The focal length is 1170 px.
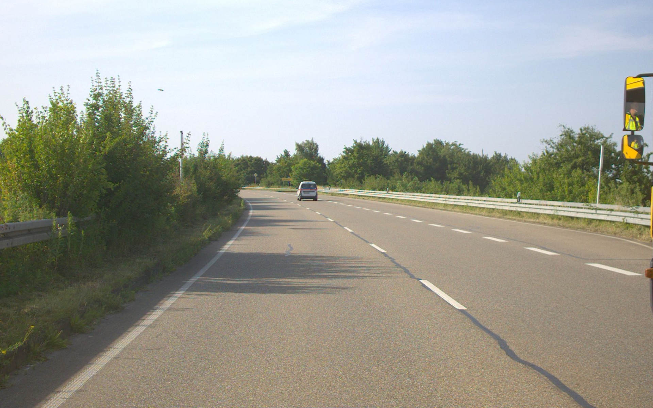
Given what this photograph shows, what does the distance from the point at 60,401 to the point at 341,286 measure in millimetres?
9386

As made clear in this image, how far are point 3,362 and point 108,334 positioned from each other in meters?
3.01

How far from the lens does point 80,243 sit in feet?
53.8

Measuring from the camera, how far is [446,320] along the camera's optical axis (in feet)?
42.8

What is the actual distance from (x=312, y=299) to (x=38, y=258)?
3597 mm

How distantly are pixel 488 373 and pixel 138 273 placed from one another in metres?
8.50

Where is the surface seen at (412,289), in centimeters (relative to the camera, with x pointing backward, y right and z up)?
(-1682, 127, -128)

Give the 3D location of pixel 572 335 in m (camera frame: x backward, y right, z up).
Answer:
(-11.82, 2.52, -1.37)

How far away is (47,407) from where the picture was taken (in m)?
7.90

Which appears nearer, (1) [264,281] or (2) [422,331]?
(2) [422,331]

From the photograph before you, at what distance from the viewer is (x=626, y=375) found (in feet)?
30.5

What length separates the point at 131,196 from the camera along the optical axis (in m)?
19.8

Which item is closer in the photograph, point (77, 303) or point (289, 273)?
point (77, 303)

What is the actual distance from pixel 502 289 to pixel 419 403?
29.5 feet

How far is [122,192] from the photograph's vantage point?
20715mm

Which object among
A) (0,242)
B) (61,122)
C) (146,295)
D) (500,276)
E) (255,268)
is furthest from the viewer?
(255,268)

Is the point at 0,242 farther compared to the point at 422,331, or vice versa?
the point at 0,242

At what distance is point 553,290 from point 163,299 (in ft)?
18.2

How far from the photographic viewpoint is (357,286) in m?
17.1

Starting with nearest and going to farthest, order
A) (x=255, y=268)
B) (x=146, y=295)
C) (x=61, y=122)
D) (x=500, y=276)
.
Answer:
(x=146, y=295), (x=61, y=122), (x=500, y=276), (x=255, y=268)

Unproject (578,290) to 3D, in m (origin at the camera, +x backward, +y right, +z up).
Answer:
(-16.69, 3.64, -1.30)

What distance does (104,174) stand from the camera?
17.8 meters

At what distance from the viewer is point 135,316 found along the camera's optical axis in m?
13.5
